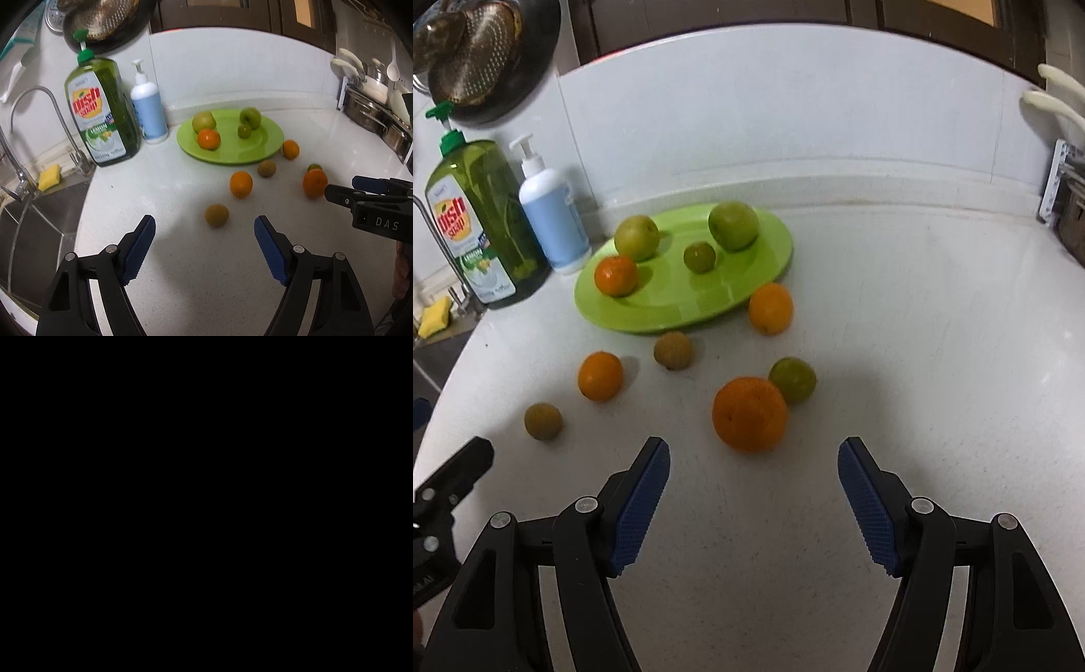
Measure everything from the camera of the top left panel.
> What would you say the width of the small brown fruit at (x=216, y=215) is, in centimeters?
2.8
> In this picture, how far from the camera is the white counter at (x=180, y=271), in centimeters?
14.7
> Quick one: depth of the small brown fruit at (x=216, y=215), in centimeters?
17.2
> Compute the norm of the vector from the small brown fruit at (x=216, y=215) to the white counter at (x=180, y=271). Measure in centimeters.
7.5
